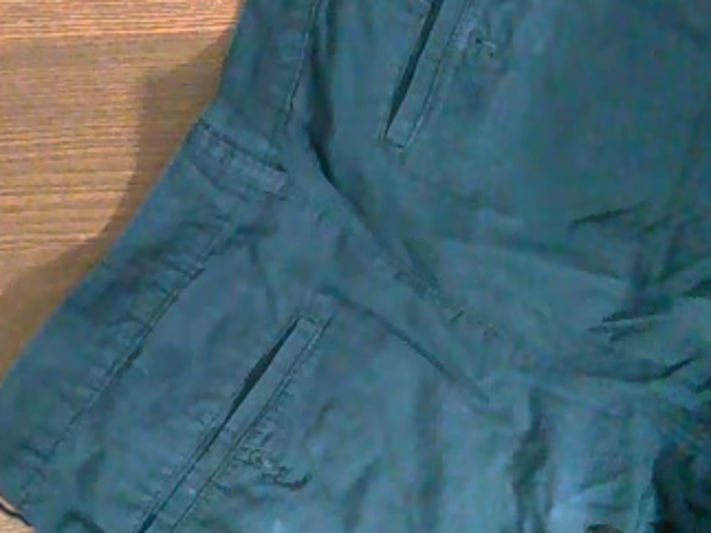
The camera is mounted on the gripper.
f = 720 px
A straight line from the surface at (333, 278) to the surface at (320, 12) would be 13.8 centimetres long.
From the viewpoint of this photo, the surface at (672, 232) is 40.6 centimetres away.
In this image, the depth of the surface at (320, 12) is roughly 38.1 centimetres.
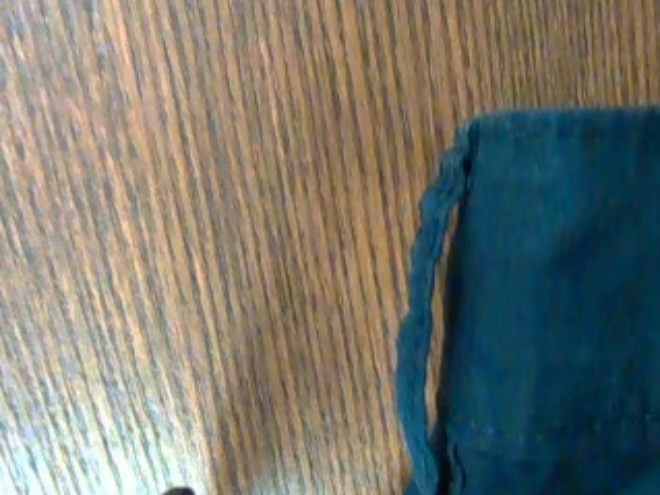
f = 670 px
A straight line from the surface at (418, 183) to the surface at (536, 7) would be 3.1 centimetres long.
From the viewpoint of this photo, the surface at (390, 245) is 10.3 centimetres away.
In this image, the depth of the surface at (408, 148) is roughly 10.1 centimetres.
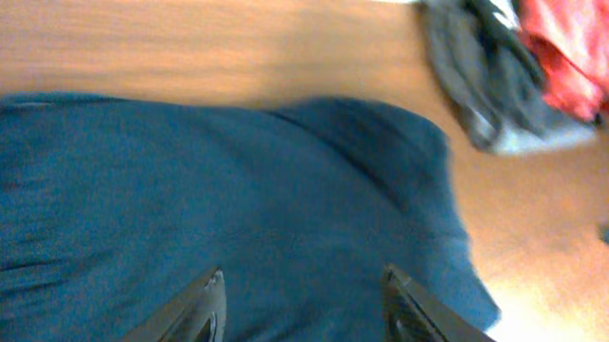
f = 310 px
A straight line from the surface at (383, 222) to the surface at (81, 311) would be 25.8 centimetres long.
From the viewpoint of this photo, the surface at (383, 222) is 31.2 centimetres away.
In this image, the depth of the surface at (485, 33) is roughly 41.2 centimetres.
